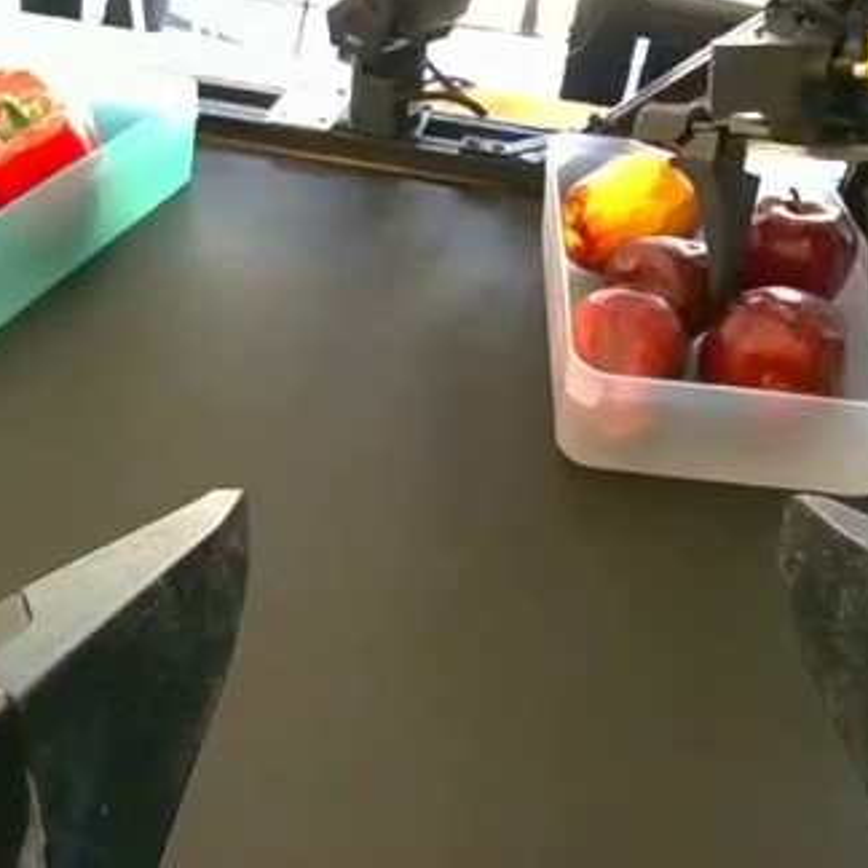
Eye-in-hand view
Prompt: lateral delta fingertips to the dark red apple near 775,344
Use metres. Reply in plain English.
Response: Measured sideways from the fingers, the position of the dark red apple near 775,344 is 0.165 metres right.

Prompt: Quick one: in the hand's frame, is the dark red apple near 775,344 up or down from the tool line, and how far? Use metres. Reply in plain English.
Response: The TCP, moving up or down in the gripper frame to center on the dark red apple near 775,344, needs to go 0.069 metres down.

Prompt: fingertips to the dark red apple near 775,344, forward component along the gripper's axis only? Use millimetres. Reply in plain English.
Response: In the gripper's forward direction, the gap from the tips to the dark red apple near 775,344 measures 320 millimetres.

